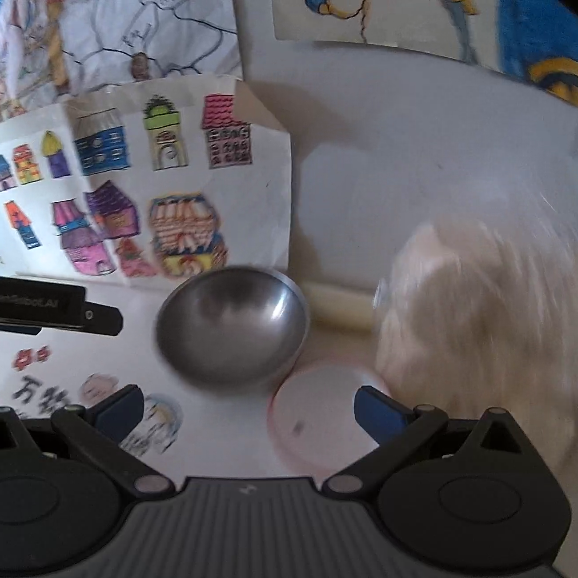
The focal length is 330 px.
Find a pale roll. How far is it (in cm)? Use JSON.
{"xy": [339, 307], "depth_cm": 29.3}
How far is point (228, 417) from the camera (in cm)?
25.8
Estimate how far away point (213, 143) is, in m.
0.231
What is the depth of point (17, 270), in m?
0.429
